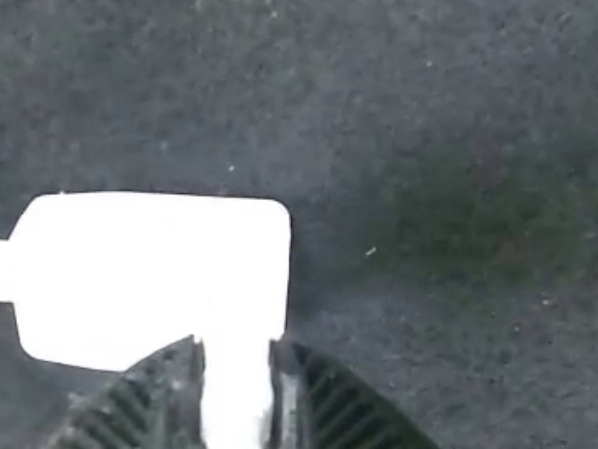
I'm checking: the white plastic two-prong plug at <148, 276> further than 8 centimeters from the camera? Answer: Yes.
Along the viewing direction, how far away is the spot at pixel <155, 62>? Answer: 12.4 centimeters.
What's the depth of the spot at pixel <323, 170> in this frame? Answer: 13.4 centimeters.
